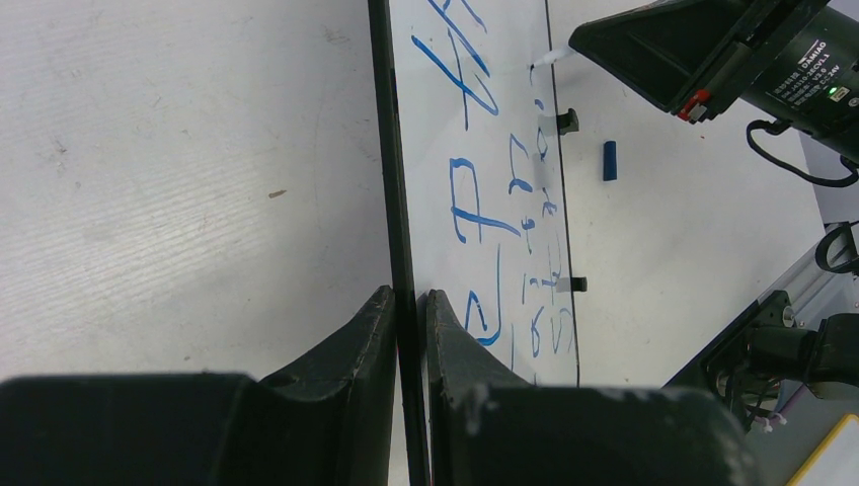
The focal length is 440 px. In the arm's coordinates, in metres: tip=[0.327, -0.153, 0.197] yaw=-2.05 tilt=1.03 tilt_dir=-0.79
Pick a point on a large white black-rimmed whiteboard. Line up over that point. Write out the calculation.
Large white black-rimmed whiteboard: pixel (475, 101)
Going straight down, the gripper lands at: (304, 286)
Gap right in the image ≈ 0.045 m
Gap up in the image ≈ 0.089 m
Image right, in the arm's axes = (cos(yaw), sin(yaw)) = (cos(-2.05), sin(-2.05)) = (-0.461, -0.887)
Image up, in the arm's axes = (-sin(yaw), cos(yaw)) = (0.887, -0.461)
Move = gap right × image right + gap up × image up = 0.045 × (-0.461, -0.887) + 0.089 × (0.887, -0.461) = (0.058, -0.081) m
Target = tip + move = (0.327, -0.153) + (0.058, -0.081) = (0.385, -0.234) m
Length of the move = √(0.058² + (-0.081)²) = 0.100 m
Lined up before moving (within 0.02 m)? 0.100 ≥ 0.02, so no
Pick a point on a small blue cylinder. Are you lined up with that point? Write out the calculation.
Small blue cylinder: pixel (610, 151)
Going straight down, the gripper lands at: (304, 286)
Gap right in the image ≈ 0.301 m
Gap up in the image ≈ 0.138 m
Image right, in the arm's axes = (cos(yaw), sin(yaw)) = (cos(-2.05), sin(-2.05)) = (-0.461, -0.887)
Image up, in the arm's axes = (-sin(yaw), cos(yaw)) = (0.887, -0.461)
Move = gap right × image right + gap up × image up = 0.301 × (-0.461, -0.887) + 0.138 × (0.887, -0.461) = (-0.016, -0.331) m
Target = tip + move = (0.327, -0.153) + (-0.016, -0.331) = (0.311, -0.484) m
Length of the move = √((-0.016)² + (-0.331)²) = 0.331 m
Lined up (within 0.02 m)? 0.331 ≥ 0.02, so no
